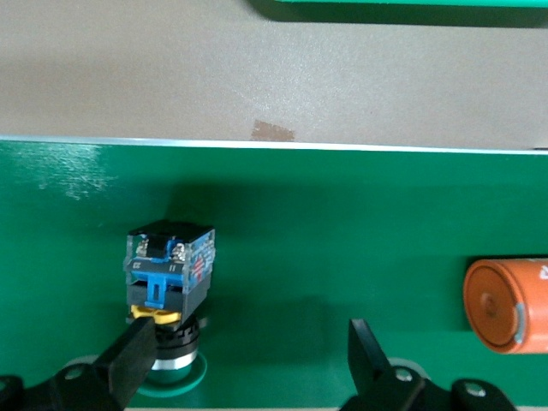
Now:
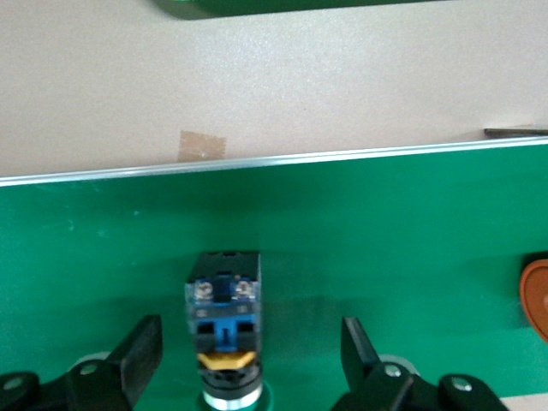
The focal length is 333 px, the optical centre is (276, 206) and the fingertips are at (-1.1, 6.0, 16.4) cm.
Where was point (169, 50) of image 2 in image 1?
[256, 45]
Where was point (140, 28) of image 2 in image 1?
[233, 24]
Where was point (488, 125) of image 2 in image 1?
[538, 145]
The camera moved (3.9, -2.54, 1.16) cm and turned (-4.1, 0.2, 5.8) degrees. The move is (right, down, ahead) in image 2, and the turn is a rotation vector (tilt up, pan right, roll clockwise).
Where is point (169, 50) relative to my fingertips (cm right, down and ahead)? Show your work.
Match in image 1: (256, 45)
Lens distortion: small
With the camera's turn undone = (256, 45) rotated by (4.1, -0.2, -5.8) degrees = (236, 18)
Shift in x = 236 − 169 = 67 px
Pixels from centre = 236 − 276 = -40 px
Depth = (focal length × move right − pixels from centre × move ahead) ÷ shift = (333 × 3.9 − (-40) × 1.16) ÷ 67 = (1298.7 − (-46.4)) ÷ 67 = 1345.1 ÷ 67 = 20.1 cm
Right of the camera ≈ -6.5 cm
Down from the camera ≈ -9.6 cm
From the fingertips = (right, down, depth) − fingertips = (-6.5, -9.6, 20.1) − (-1.1, 6.0, 16.4) = (-5.4, -15.6, 3.7) cm
Would closing now pinch that exact spot? no
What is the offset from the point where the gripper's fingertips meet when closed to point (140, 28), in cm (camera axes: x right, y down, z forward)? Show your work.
Match in image 1: (233, 24)
Lens distortion: small
With the camera's turn undone = (233, 24) rotated by (4.1, -0.2, -5.8) degrees = (210, -3)
Shift in x = 210 − 140 = 70 px
Pixels from centre = 210 − 276 = -66 px
Depth = (focal length × move right − pixels from centre × move ahead) ÷ shift = (333 × 3.9 − (-66) × 1.16) ÷ 70 = (1298.7 − (-76.56)) ÷ 70 = 1375.26 ÷ 70 = 19.6 cm
Right of the camera ≈ -8.1 cm
Down from the camera ≈ -10.6 cm
From the fingertips = (right, down, depth) − fingertips = (-8.1, -10.6, 19.6) − (-1.1, 6.0, 16.4) = (-7.0, -16.6, 3.2) cm
Would closing now pinch that exact spot? no
